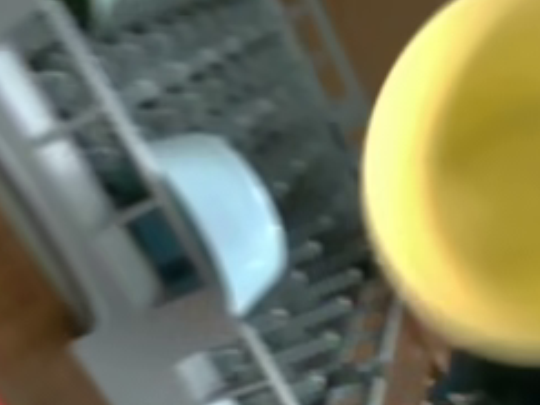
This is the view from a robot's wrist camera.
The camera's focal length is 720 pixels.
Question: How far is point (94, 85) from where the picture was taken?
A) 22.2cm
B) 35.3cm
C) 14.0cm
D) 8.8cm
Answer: B)

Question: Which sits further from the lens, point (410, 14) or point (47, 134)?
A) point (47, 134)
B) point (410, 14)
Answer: B)

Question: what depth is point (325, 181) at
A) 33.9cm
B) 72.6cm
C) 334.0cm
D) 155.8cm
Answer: B)

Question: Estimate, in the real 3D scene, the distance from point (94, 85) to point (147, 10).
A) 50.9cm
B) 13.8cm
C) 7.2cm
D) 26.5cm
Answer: D)

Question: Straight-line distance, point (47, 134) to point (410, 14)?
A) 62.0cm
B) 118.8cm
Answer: A)

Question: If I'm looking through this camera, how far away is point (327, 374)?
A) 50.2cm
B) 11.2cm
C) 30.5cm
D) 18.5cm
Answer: A)

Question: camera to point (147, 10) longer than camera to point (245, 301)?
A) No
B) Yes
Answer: B)

